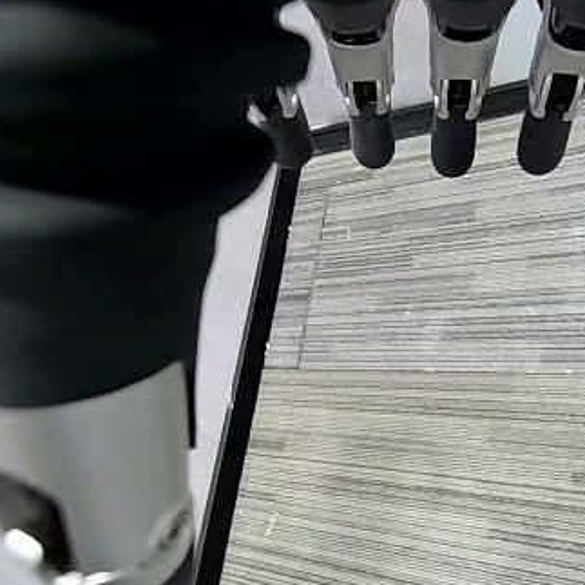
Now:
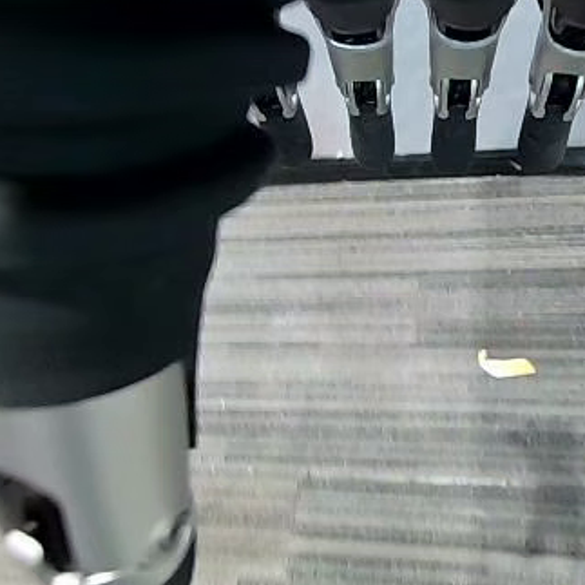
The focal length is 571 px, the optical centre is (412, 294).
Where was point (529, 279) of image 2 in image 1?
out of view
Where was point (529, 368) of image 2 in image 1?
out of view
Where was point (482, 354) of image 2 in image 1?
out of view
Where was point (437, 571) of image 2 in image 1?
out of view
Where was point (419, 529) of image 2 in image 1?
out of view
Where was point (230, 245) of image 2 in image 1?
[520, 167]
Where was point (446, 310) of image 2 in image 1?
out of view
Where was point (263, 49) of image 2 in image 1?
on the gripper
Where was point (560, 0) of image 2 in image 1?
on the gripper
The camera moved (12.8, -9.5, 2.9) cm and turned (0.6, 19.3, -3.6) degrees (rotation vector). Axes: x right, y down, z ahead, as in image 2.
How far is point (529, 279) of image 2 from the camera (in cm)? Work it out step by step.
Match in image 1: out of view, so can't triangulate
Depth by eye ≈ 66.0 cm
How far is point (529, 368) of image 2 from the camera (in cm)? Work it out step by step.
Match in image 1: out of view, so can't triangulate
Depth by eye ≈ 62.5 cm
